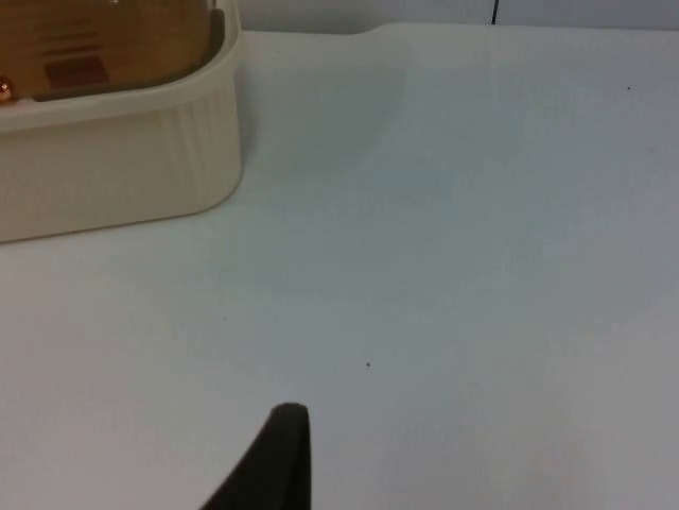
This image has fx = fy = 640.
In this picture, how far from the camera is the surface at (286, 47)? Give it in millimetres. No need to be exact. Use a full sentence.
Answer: Judging by eye, the surface at (286, 47) is 712 mm from the camera.
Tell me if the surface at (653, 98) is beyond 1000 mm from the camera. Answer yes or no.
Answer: no
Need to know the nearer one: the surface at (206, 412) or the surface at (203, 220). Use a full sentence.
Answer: Of the surface at (206, 412) and the surface at (203, 220), nearest the camera position is the surface at (206, 412).
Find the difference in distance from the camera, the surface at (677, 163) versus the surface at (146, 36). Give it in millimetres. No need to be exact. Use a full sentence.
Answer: The surface at (677, 163) is more remote from the camera than the surface at (146, 36) by 145 mm.
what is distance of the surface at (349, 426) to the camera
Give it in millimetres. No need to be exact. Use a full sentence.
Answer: The distance between the camera and the surface at (349, 426) comes out to 418 mm.
